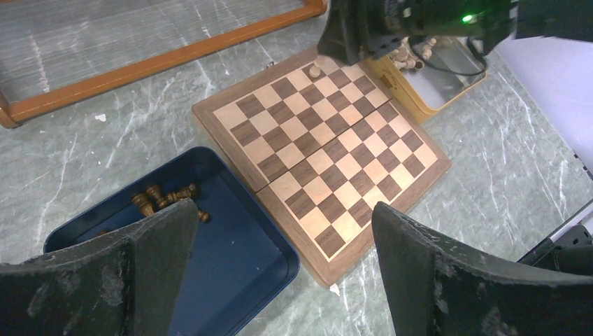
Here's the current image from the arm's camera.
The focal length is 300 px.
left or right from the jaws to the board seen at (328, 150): right
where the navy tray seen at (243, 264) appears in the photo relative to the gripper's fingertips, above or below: below
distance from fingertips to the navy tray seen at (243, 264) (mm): 239
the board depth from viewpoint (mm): 426
